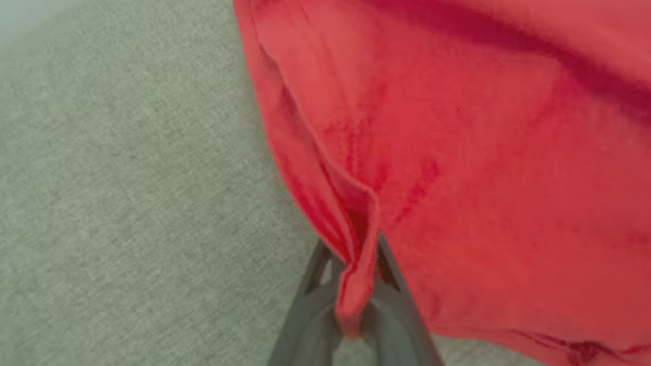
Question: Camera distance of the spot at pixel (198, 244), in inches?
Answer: Estimated at 5.1 in.

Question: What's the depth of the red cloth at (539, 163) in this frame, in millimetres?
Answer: The depth is 143 mm.

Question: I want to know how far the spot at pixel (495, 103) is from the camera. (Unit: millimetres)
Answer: Around 151 mm.

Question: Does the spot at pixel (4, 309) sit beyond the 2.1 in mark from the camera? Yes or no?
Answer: Yes

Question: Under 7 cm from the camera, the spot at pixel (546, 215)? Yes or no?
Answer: No

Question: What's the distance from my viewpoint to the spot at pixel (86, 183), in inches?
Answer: Looks like 5.5 in.

